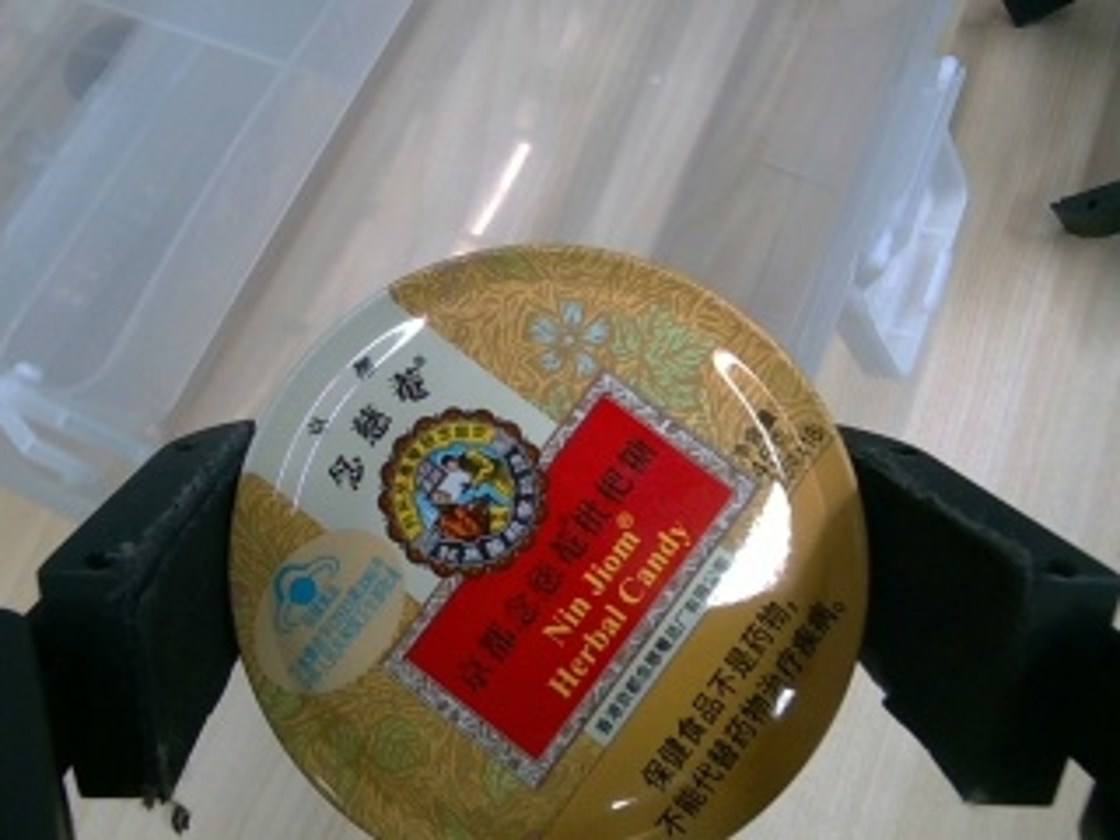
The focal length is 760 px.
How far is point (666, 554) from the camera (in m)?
0.080
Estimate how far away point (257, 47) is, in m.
0.331
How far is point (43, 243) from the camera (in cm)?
31.1
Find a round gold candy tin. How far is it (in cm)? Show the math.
Position in the image: (551, 572)
Edges: (232, 547), (862, 537)
Apparent size = sqrt((862 - 232)^2 + (547 - 537)^2) = 630 px
Real size ≈ 6.7 cm
Depth = focal length * real size / apparent size = 760 * 6.7 / 630 = 8.1 cm
